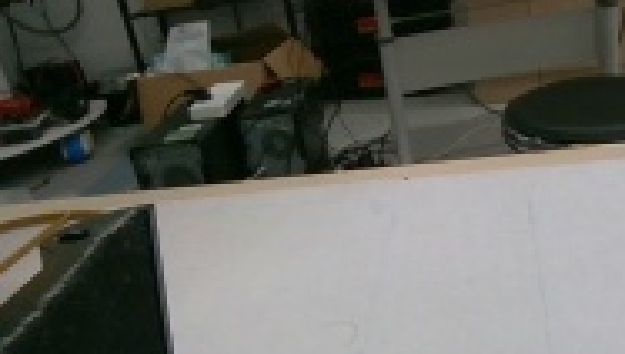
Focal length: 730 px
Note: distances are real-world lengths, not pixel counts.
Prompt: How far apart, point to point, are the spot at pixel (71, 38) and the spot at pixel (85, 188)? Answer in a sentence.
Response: The distance of the spot at pixel (71, 38) from the spot at pixel (85, 188) is about 1.07 metres.

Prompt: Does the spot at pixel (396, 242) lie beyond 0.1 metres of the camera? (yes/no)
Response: Yes.

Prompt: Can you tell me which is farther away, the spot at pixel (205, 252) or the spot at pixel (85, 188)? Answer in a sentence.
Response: When the spot at pixel (205, 252) and the spot at pixel (85, 188) are compared by camera distance, the farther is the spot at pixel (85, 188).

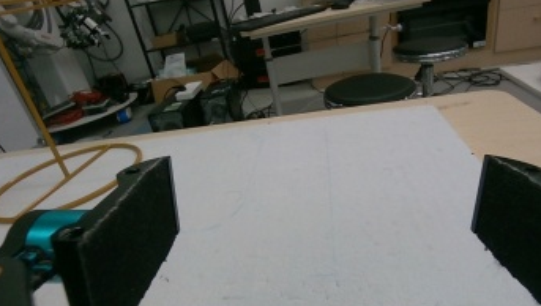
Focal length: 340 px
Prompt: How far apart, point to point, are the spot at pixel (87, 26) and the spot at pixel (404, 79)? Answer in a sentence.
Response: The distance of the spot at pixel (87, 26) from the spot at pixel (404, 79) is about 2.45 metres.

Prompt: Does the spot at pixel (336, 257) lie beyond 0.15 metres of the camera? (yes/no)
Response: Yes.

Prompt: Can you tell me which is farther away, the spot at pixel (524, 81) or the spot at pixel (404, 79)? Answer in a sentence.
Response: When the spot at pixel (524, 81) and the spot at pixel (404, 79) are compared by camera distance, the farther is the spot at pixel (524, 81).

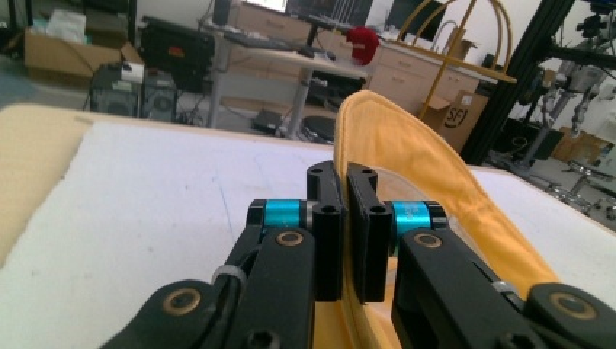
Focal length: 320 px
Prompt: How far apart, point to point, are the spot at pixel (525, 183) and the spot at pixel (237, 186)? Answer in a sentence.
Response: The distance of the spot at pixel (525, 183) from the spot at pixel (237, 186) is about 0.65 metres.

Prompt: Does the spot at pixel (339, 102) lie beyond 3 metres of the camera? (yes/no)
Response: No.

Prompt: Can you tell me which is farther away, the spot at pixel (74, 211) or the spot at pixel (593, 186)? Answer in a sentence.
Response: When the spot at pixel (74, 211) and the spot at pixel (593, 186) are compared by camera distance, the farther is the spot at pixel (593, 186).

